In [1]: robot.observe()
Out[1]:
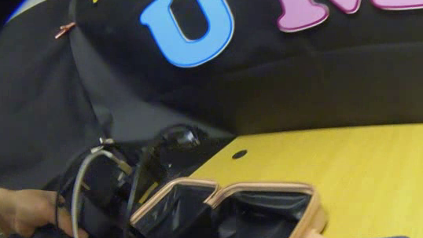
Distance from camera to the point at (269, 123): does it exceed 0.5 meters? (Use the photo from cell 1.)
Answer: yes
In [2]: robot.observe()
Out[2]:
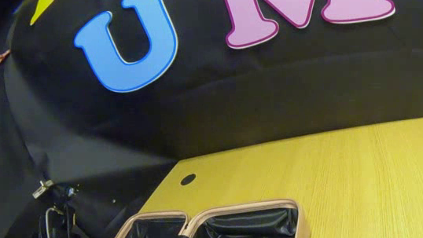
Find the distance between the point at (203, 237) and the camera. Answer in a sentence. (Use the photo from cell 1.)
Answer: The depth is 0.418 meters.
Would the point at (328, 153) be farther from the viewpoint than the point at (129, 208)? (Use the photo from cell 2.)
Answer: no
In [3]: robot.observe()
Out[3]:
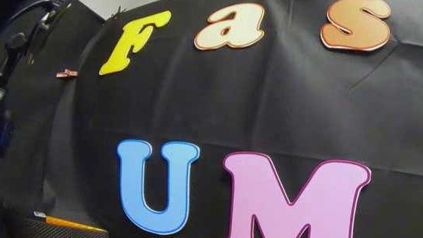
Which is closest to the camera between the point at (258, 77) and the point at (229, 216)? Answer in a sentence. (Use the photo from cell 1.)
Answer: The point at (229, 216) is closer to the camera.
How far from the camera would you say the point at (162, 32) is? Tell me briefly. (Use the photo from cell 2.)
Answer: Maybe 0.575 meters.
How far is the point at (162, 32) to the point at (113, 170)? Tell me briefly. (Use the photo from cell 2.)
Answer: approx 0.560 meters
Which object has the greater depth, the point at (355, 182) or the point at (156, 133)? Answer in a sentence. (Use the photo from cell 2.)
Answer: It would be the point at (156, 133).
